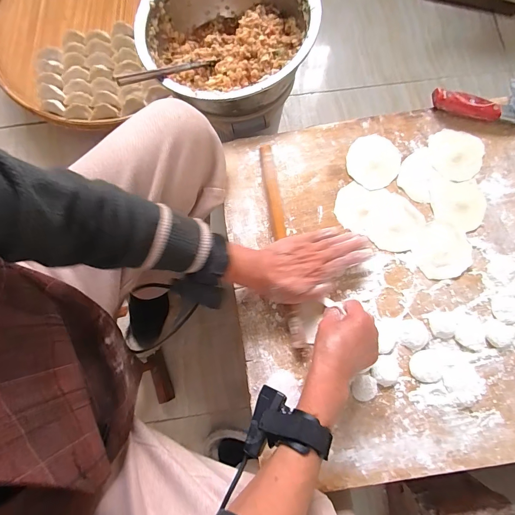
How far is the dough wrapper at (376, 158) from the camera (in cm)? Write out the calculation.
Edges: (373, 134), (373, 190)
Actual size ≈ 8.8 cm
Apparent size = 190 - 134 = 56 px
Focal length ≈ 320 px
Depth = focal length * actual size / apparent size = 320 * 8.8 / 56 = 50.3 cm
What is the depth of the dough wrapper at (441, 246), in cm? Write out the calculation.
Edges: (411, 250), (471, 250)
Actual size ≈ 8.9 cm
Apparent size = 471 - 411 = 60 px
Depth = focal length * actual size / apparent size = 320 * 8.9 / 60 = 47.5 cm
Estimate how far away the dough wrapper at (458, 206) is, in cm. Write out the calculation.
Edges: (430, 205), (486, 205)
Actual size ≈ 8.5 cm
Apparent size = 486 - 430 = 56 px
Depth = focal length * actual size / apparent size = 320 * 8.5 / 56 = 48.6 cm
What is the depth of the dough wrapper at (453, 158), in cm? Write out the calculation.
Edges: (428, 152), (485, 152)
Actual size ≈ 8.8 cm
Apparent size = 485 - 428 = 57 px
Depth = focal length * actual size / apparent size = 320 * 8.8 / 57 = 49.4 cm
